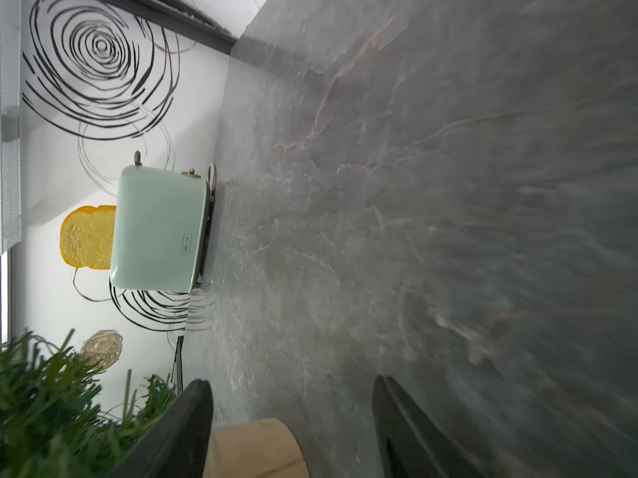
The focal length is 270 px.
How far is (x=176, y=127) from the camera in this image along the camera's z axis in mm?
594

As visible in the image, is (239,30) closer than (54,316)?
Yes

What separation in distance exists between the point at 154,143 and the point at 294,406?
631 mm

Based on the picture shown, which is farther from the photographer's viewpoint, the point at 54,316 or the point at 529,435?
the point at 54,316

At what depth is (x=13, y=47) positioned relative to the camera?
0.40m

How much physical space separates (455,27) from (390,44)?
0.04 m

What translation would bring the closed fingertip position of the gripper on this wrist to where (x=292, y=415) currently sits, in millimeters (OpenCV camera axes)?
(-9, 58, 81)

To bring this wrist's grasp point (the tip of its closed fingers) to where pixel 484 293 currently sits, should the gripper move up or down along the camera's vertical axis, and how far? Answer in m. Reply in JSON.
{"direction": "up", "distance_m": 0.034}

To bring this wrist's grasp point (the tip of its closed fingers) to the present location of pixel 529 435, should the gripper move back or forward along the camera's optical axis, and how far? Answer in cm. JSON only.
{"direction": "back", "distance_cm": 1.8}

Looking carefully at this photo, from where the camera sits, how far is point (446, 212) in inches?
4.06

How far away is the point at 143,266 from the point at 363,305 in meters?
0.49

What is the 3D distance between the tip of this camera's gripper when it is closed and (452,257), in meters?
0.07

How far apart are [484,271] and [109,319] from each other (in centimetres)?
84.4

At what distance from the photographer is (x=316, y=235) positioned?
17.6 cm

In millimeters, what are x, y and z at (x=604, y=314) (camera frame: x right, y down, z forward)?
(64, 16, 68)

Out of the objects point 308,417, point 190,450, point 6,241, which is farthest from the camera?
point 6,241

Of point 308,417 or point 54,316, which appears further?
point 54,316

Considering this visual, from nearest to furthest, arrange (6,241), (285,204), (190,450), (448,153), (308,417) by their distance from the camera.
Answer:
(190,450)
(448,153)
(308,417)
(285,204)
(6,241)

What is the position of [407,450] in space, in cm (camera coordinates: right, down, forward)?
(2.4, 5.5, 7.8)

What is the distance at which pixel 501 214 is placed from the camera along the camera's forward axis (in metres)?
0.09

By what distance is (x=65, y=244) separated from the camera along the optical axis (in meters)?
0.42

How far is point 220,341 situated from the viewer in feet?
1.17

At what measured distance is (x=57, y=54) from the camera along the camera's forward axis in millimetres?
464

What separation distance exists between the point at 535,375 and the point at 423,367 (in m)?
0.03

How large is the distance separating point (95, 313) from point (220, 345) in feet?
1.71

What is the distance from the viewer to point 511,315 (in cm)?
8.3

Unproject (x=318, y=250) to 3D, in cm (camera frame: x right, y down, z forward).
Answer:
(-0.1, 0.7, 17.2)
